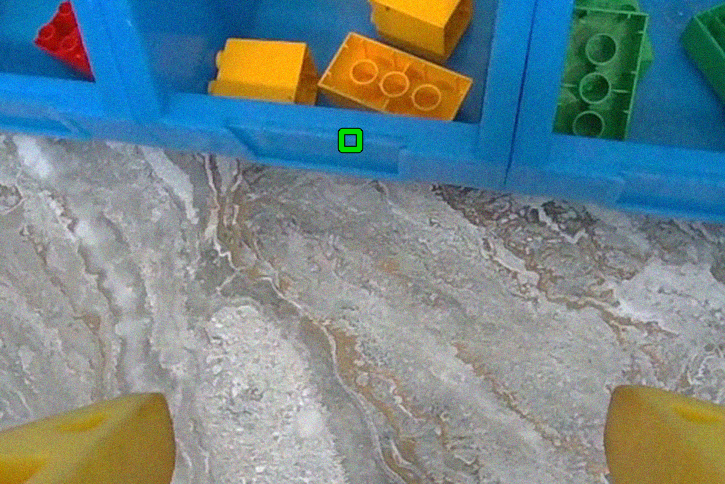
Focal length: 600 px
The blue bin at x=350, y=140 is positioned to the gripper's left.
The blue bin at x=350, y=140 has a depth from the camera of 23 centimeters.
